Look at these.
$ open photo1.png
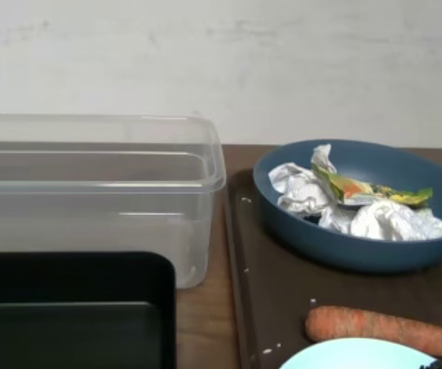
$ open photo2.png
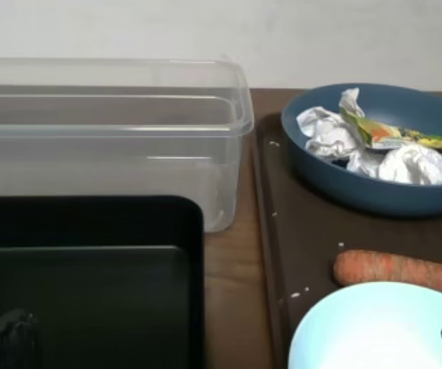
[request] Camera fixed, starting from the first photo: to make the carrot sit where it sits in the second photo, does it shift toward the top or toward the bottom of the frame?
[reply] toward the top
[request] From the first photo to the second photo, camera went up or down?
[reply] down
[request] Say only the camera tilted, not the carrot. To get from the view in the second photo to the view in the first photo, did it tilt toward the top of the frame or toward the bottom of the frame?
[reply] toward the top of the frame
